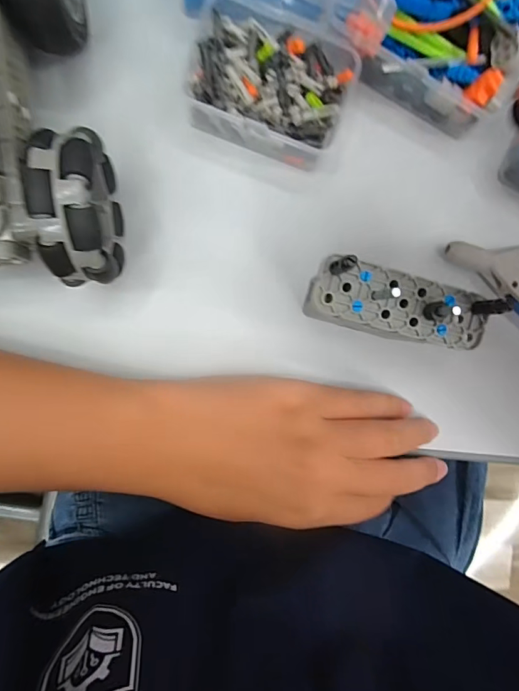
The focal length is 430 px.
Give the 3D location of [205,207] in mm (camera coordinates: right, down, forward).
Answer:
(-28, -73, 228)

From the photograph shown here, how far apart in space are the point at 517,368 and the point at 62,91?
0.938 ft

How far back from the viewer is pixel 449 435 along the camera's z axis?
0.253 metres

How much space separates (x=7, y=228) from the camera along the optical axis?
17.1 cm

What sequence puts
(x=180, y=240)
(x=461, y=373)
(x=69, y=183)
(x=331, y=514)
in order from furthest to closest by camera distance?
(x=461, y=373)
(x=180, y=240)
(x=331, y=514)
(x=69, y=183)

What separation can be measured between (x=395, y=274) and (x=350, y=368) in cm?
7.5

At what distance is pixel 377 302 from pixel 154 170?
0.132 meters

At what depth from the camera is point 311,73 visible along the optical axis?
20.6cm

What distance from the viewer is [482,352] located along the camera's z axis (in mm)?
248

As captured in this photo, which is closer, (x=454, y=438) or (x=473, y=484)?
(x=454, y=438)

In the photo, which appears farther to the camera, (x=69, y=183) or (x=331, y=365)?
(x=331, y=365)

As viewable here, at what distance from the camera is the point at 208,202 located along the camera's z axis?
0.228m

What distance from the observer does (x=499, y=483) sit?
956mm

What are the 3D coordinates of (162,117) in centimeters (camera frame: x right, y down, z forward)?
(-4.9, -11.5, 22.0)

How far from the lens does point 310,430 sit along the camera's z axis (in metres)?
0.197

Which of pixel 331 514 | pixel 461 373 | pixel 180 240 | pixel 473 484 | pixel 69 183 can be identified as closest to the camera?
pixel 69 183

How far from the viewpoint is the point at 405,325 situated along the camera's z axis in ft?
0.595

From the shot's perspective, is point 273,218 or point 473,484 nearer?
point 273,218

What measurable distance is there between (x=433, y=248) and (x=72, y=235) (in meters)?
0.185

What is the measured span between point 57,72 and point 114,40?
1.25 inches

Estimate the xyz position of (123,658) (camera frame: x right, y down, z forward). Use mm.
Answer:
(-57, 132, 174)

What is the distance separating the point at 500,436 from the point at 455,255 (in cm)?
11.2

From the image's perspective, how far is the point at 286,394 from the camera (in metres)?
0.206
